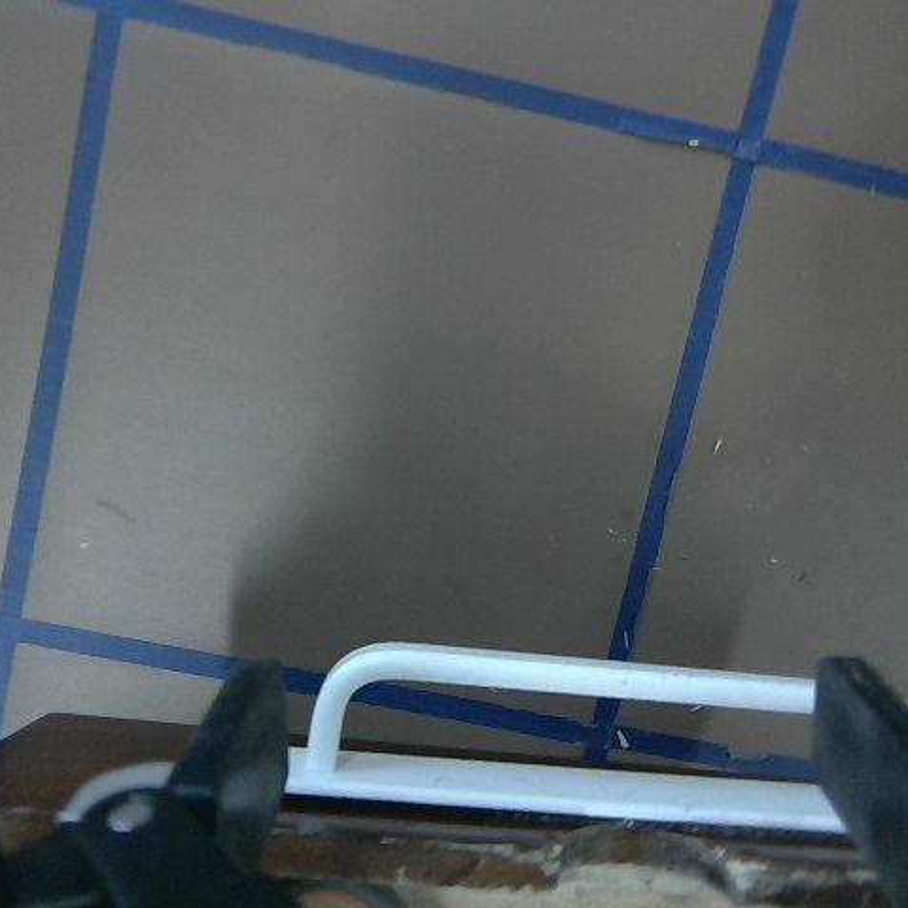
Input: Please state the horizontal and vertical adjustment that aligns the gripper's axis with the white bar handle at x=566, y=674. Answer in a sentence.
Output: It's 0.3 inches to the right and 1.2 inches down in the gripper's frame.
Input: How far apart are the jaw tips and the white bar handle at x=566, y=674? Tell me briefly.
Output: About 2.6 inches straight-line.
